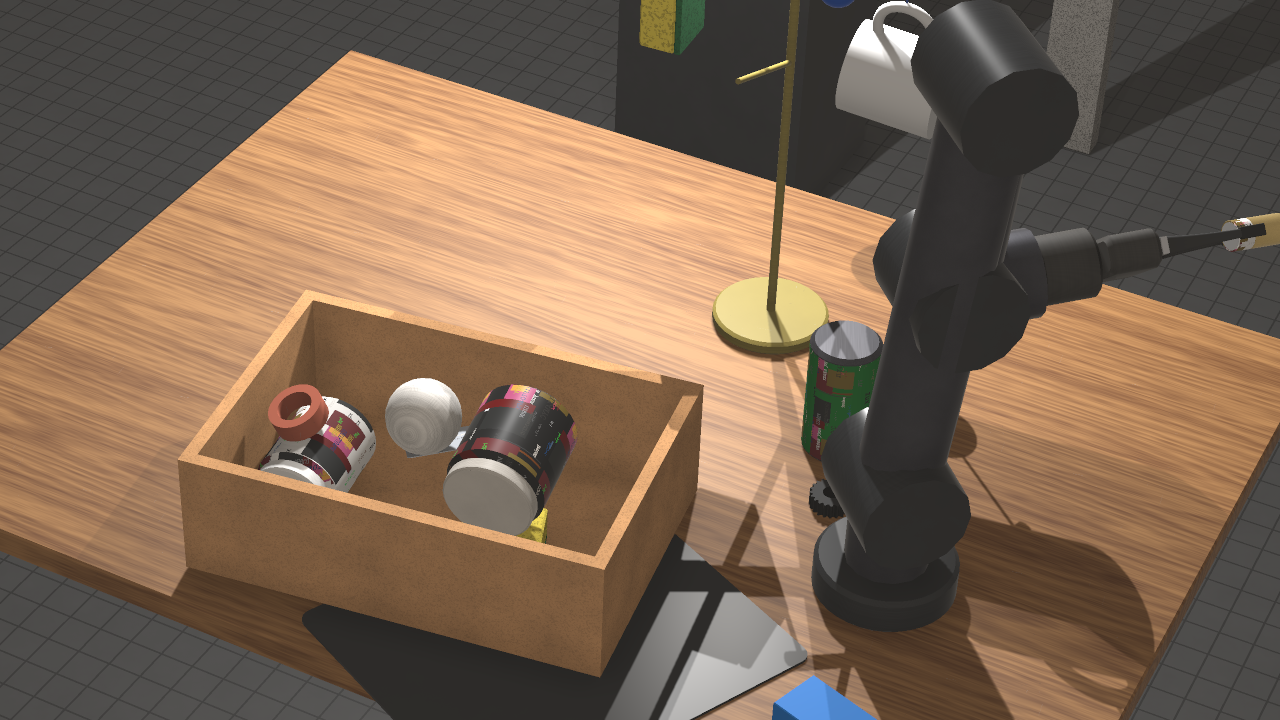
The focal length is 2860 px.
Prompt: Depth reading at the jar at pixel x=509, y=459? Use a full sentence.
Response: The camera is separated from the jar at pixel x=509, y=459 by 7.8 ft.

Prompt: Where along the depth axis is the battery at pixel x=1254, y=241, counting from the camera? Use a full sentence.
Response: The estimated depth of the battery at pixel x=1254, y=241 from the camera is 7.7 ft.

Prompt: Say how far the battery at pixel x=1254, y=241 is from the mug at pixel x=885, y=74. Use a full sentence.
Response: From the battery at pixel x=1254, y=241 to the mug at pixel x=885, y=74 it is 1.2 ft.

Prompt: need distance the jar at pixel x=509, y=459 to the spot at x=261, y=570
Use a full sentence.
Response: The straight-line distance between the jar at pixel x=509, y=459 and the spot at x=261, y=570 is 0.8 ft.

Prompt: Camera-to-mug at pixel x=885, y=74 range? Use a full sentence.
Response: In camera coordinates, the mug at pixel x=885, y=74 has a depth of 8.3 ft.

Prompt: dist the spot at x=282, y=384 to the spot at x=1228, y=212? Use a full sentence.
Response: The Euclidean distance from the spot at x=282, y=384 to the spot at x=1228, y=212 measures 7.3 ft.

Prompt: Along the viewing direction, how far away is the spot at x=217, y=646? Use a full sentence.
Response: The z-distance from the camera to the spot at x=217, y=646 is 11.7 ft.

